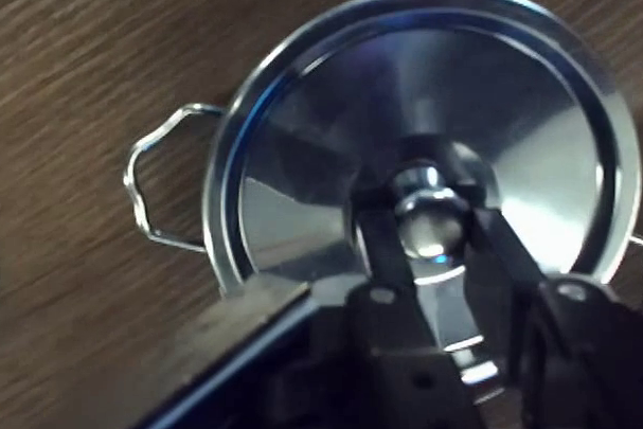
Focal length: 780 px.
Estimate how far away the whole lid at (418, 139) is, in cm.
17.6
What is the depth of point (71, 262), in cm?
20.6
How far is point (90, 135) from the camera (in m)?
0.194
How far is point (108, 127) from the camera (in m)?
0.194
